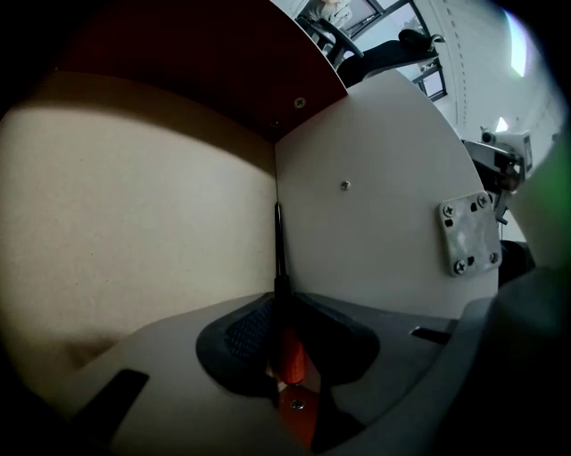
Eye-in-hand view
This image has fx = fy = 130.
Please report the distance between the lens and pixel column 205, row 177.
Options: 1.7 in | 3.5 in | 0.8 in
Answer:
3.5 in
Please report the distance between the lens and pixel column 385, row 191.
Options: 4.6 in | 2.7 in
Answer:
2.7 in
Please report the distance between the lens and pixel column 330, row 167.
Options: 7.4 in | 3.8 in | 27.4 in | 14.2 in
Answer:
3.8 in
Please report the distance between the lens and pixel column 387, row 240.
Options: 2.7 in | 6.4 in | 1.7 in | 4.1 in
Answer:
2.7 in
